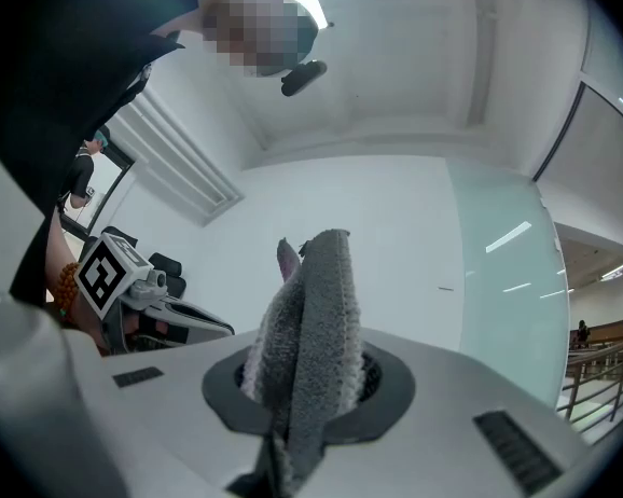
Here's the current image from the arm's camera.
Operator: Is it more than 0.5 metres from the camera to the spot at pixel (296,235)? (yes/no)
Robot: Yes
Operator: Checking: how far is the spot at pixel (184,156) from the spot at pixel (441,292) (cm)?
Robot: Roughly 223.8 centimetres in a straight line.
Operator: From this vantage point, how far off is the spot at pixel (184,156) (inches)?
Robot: The spot at pixel (184,156) sits about 47.4 inches away.
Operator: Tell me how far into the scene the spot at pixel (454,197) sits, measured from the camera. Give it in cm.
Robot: The camera is 77.4 centimetres from the spot at pixel (454,197).
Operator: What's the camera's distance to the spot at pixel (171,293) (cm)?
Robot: The spot at pixel (171,293) sits about 126.3 centimetres away.
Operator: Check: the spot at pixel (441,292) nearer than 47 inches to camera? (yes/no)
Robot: Yes
